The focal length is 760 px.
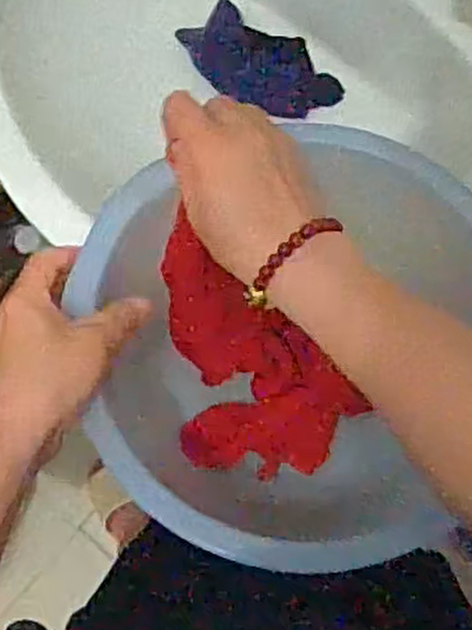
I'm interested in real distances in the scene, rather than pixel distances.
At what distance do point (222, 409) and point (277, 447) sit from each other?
0.05 meters

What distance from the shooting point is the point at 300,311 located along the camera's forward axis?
0.40 m

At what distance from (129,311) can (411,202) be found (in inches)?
7.52

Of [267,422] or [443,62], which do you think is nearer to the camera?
[267,422]

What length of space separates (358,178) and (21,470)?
27.3 centimetres

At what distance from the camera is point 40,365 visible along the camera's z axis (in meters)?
0.41

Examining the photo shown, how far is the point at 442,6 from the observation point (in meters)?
0.61

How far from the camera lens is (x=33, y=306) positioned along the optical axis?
1.421ft

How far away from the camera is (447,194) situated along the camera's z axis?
18.57 inches

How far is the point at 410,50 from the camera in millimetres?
651

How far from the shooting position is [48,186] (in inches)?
24.05

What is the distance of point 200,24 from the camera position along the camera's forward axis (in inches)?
29.14

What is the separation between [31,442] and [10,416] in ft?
0.06

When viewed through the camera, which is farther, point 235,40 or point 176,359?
point 235,40

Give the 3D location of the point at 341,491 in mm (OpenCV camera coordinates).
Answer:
(73, 121, 524)

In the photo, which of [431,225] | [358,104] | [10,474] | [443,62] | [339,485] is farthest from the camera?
[358,104]

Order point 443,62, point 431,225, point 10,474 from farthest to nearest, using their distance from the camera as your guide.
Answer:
point 443,62 > point 431,225 > point 10,474

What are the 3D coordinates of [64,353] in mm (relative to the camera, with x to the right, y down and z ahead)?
(-94, 21, 422)

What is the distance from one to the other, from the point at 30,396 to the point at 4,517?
0.201 ft

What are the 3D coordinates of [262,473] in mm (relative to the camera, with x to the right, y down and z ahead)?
(19, 112, 540)

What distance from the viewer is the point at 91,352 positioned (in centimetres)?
43.7

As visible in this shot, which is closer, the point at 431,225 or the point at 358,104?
the point at 431,225

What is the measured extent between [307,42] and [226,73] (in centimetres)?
8.6
